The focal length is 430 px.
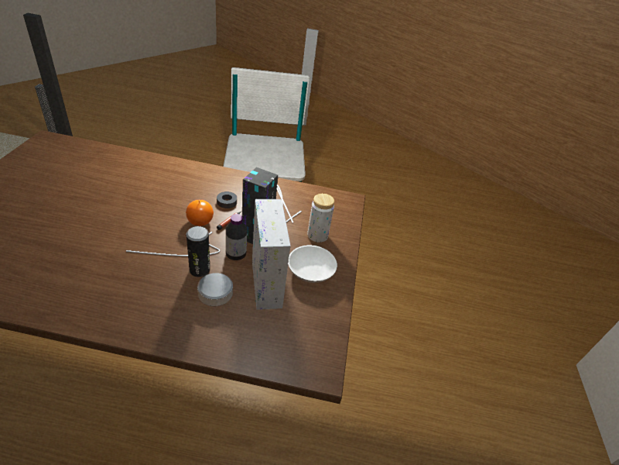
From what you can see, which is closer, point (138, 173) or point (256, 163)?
point (138, 173)

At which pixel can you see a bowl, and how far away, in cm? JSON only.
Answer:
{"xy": [312, 263], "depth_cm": 118.7}

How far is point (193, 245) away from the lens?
1.027m

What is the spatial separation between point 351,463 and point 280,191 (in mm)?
1089

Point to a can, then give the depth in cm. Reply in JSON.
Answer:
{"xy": [198, 251], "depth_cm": 104.0}

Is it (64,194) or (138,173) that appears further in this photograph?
(138,173)

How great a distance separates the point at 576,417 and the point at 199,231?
1916mm

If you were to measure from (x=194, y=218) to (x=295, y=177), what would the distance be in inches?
44.45

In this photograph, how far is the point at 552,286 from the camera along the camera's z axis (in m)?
2.563

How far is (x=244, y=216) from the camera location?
46.03 inches

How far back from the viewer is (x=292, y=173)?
2.294 metres

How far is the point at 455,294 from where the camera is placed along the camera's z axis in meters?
2.414

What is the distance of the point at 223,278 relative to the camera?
3.495ft

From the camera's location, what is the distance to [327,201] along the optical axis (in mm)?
1187

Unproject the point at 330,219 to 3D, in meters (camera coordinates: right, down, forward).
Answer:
(0.058, -0.036, 1.213)

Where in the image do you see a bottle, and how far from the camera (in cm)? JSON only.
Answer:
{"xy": [236, 238], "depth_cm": 111.3}

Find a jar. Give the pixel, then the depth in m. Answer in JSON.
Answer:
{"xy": [320, 218], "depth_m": 1.195}

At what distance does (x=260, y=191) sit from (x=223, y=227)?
0.727 feet

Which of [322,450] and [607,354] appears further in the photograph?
[607,354]

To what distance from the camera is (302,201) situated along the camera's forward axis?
1.405 meters

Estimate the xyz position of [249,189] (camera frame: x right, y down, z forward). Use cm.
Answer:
(-15.5, -11.1, 110.4)
